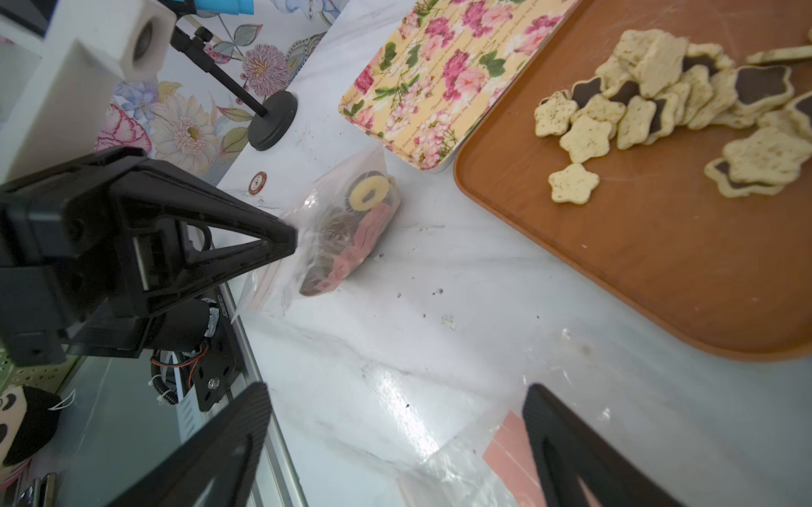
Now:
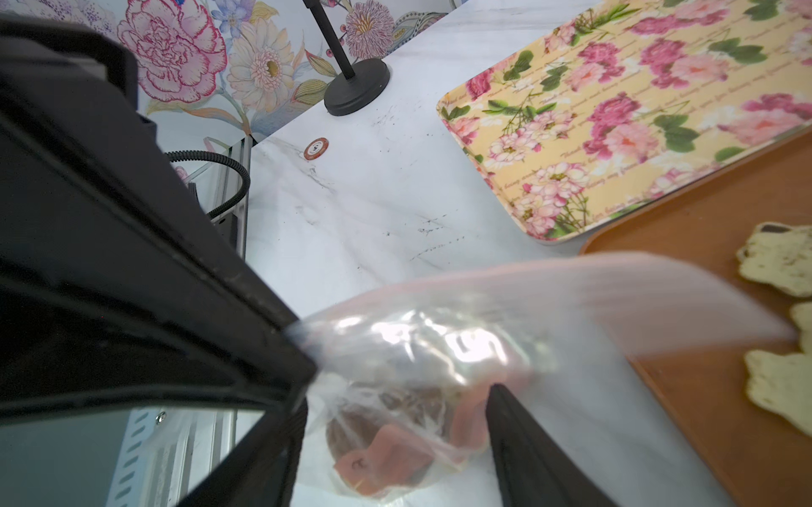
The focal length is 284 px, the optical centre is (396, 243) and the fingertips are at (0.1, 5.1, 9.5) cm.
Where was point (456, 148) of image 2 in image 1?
[362, 134]
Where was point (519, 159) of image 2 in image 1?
[407, 123]
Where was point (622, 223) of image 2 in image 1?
[473, 135]
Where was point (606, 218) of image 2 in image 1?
[464, 136]
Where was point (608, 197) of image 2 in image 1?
[465, 123]
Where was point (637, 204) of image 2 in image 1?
[479, 119]
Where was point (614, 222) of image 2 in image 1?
[468, 136]
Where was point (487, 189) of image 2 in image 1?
[390, 153]
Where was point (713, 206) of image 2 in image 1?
[520, 102]
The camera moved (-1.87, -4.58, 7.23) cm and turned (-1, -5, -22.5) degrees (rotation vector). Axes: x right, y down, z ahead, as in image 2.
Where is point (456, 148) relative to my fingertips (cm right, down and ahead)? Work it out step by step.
In image 1: (362, 134)
Lens distortion: small, but non-square pixels can throw off triangulation
Depth by eye ≈ 29.1 cm
Right of the camera ≈ 6.2 cm
Down from the camera ≈ -9.0 cm
From the fingertips = (right, down, depth) − fingertips = (6.2, -9.0, 29.1) − (0.1, 5.1, 9.5) = (6.1, -14.1, 19.6) cm
Between the fingers? no
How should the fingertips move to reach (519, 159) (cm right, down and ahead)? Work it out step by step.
In image 1: (407, 123)
Lens distortion: small, but non-square pixels can throw off triangulation
Depth by eye ≈ 24.7 cm
Right of the camera ≈ 10.8 cm
Down from the camera ≈ -6.7 cm
From the fingertips = (right, down, depth) − fingertips = (10.8, -6.7, 24.7) − (0.1, 5.1, 9.5) = (10.7, -11.8, 15.2) cm
Between the fingers? no
